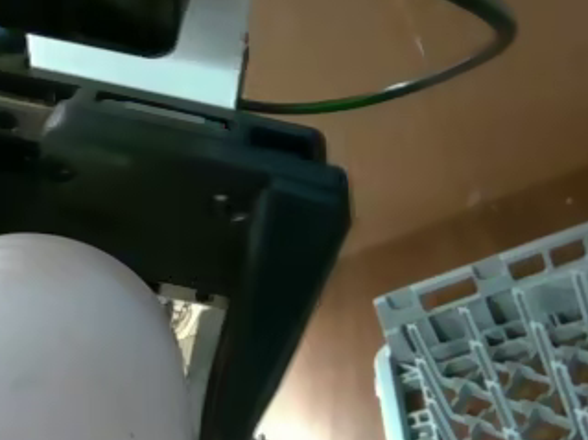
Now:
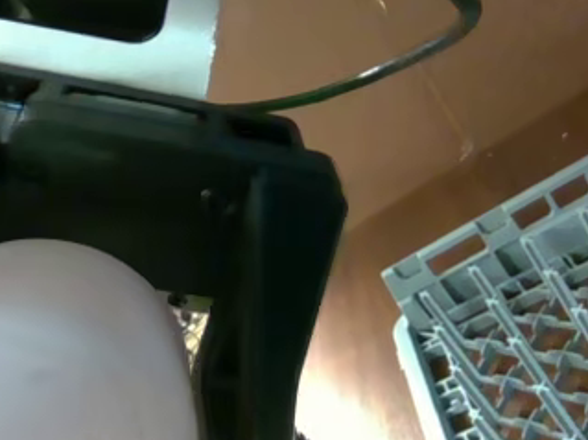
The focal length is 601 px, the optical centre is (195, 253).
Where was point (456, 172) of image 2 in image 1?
[459, 217]
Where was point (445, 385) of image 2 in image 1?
[416, 418]
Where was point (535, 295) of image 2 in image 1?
[517, 346]
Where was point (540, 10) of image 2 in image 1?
[567, 76]
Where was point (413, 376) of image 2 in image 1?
[387, 405]
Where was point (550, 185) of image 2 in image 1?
[549, 243]
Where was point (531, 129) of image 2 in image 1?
[538, 189]
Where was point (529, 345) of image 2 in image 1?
[504, 392]
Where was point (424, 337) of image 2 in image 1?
[404, 369]
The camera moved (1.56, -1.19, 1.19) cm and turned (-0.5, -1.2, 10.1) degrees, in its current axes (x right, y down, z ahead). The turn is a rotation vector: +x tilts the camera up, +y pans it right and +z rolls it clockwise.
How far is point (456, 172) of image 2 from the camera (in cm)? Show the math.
Same point in image 1: (459, 217)
Lens distortion: small
With the camera's turn undone = (459, 217) rotated by (0.5, 1.2, -10.1) degrees = (463, 164)
Parallax in y = 164 − 172 = -8 px, too small to triangulate
Depth by eye ≈ 86.7 cm
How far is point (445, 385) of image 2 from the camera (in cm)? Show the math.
Same point in image 1: (416, 418)
Lens distortion: small
With the camera's turn undone = (416, 418) rotated by (0.5, 1.2, -10.1) degrees = (455, 371)
Parallax in y = 371 − 385 = -14 px
Pixels from centre = 371 − 253 = 118 px
Depth = (focal length × move down − pixels from centre × move ahead) / parallax = (601 × (-1.19) − 118 × 1.19) / (-14) = (-715.19 − 140.42) / (-14) = -855.61 / (-14) = 61.1 cm
